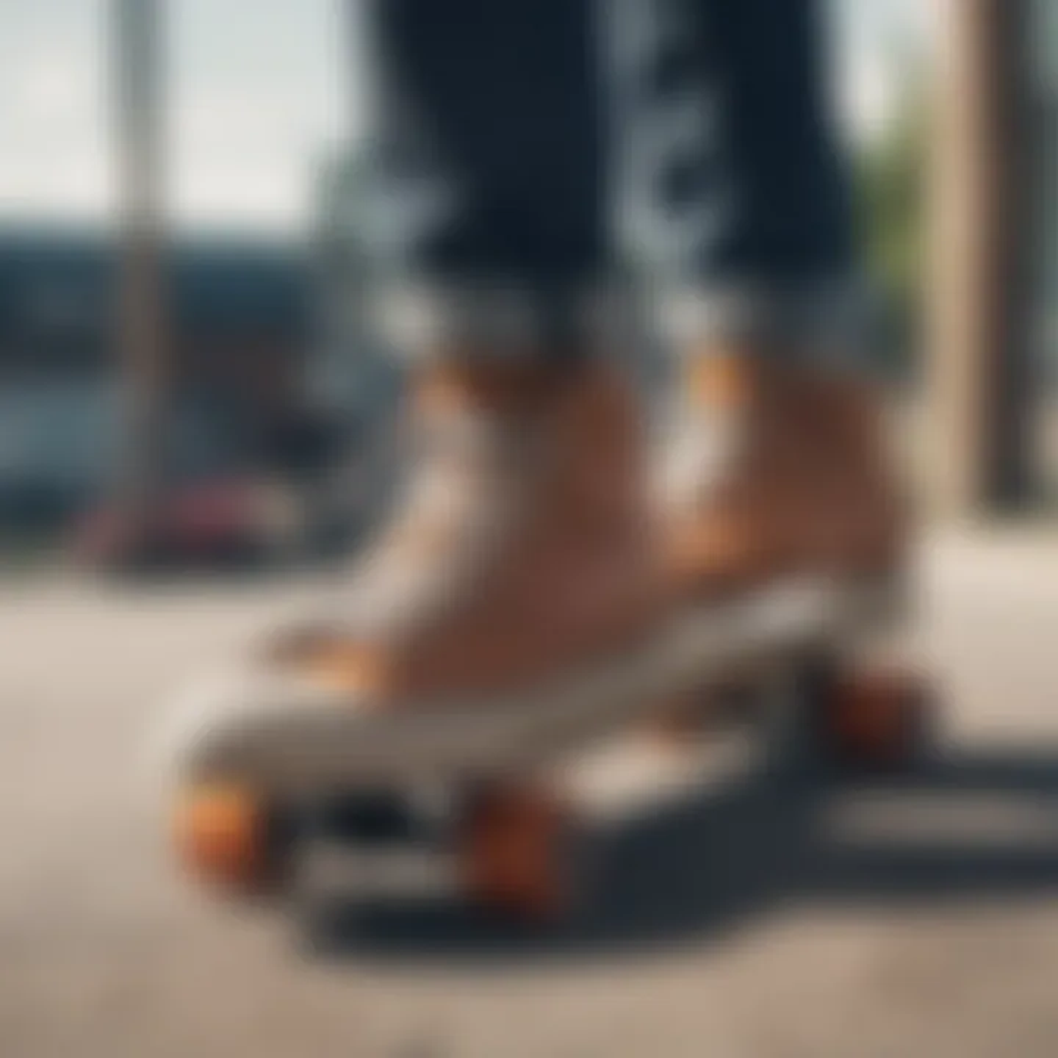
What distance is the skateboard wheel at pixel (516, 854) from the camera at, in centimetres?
202.1 cm

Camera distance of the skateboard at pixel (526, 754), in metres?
2.046 m

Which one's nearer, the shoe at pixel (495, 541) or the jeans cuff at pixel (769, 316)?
The shoe

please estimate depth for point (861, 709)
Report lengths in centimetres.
245.2 cm

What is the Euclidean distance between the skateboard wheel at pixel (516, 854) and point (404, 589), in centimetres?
17.2 cm

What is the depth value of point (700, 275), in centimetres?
245.1 cm

